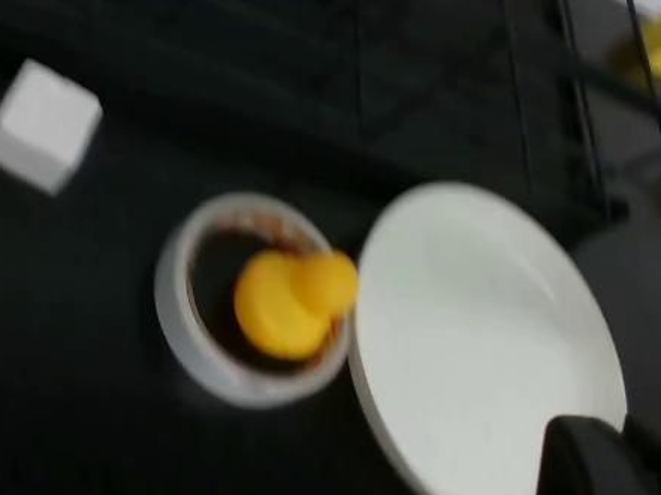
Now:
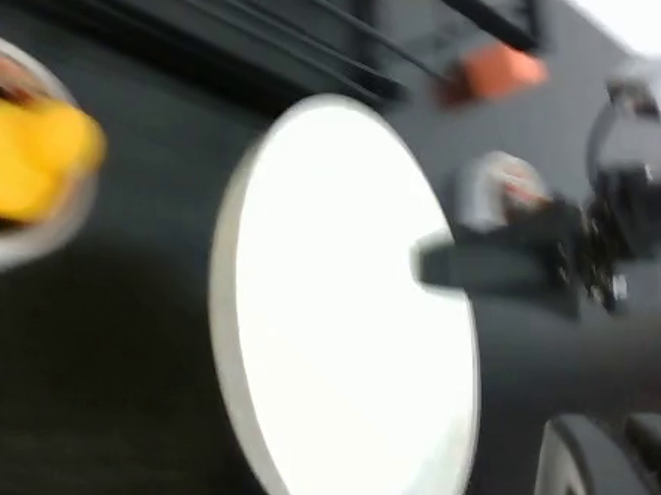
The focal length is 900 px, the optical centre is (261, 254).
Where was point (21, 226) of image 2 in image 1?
[296, 366]
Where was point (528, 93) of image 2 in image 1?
out of view
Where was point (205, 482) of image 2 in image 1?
out of view
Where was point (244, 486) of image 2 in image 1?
out of view
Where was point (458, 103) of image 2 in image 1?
out of view
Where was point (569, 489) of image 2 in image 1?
on the gripper
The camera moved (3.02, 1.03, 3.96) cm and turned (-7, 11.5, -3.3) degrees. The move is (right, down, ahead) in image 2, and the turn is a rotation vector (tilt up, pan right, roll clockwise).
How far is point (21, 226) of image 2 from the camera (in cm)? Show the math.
Same point in image 1: (296, 366)
Lens distortion: small
Without the rotation = (296, 366) rotated by (7, -11.5, 3.3) degrees = (111, 252)
Parallax in x = 111 - 21 = 90 px
Pixels from centre = 111 - 261 = -150 px
Depth = (focal length × move right - pixels from centre × move ahead) / parallax = (900 × 3.02 - (-150) × 3.96) / 90 = (2718 - (-594)) / 90 = 3312 / 90 = 36.8 cm
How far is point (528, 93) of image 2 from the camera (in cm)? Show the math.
Same point in image 1: out of view, so can't triangulate
Depth ≈ 81.8 cm
